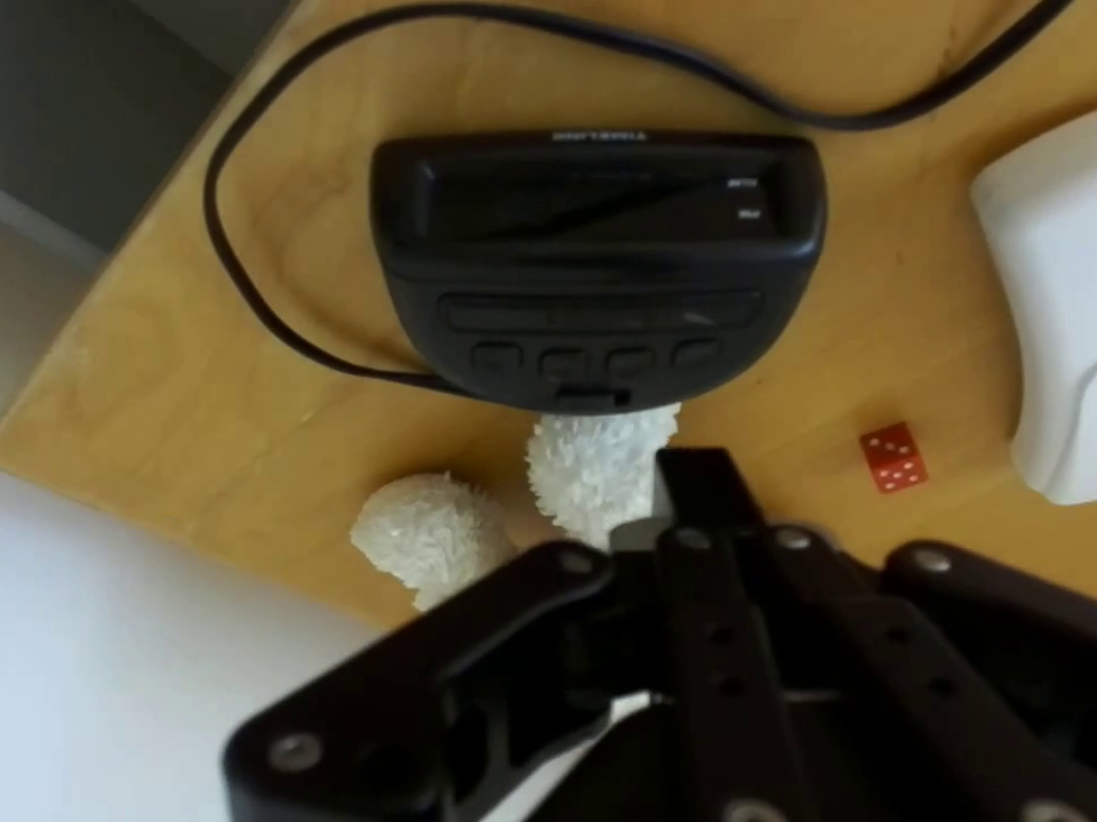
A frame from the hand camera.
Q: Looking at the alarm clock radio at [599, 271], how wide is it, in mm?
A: 91 mm
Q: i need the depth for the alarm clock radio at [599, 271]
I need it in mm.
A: 172 mm
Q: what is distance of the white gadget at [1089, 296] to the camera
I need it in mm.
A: 193 mm
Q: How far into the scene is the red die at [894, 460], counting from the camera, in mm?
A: 267 mm
